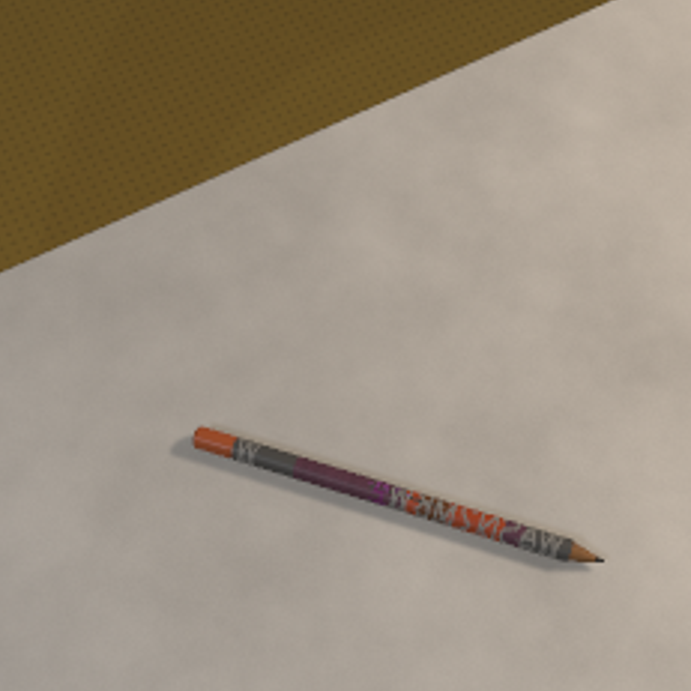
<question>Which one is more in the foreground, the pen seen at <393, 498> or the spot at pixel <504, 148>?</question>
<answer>The pen seen at <393, 498></answer>
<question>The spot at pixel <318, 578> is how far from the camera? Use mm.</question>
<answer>332 millimeters</answer>
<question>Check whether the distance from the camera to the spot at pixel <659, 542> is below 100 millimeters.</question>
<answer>No</answer>
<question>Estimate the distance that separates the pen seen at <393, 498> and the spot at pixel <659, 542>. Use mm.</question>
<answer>93 millimeters</answer>
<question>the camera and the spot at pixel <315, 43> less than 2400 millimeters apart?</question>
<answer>Yes</answer>
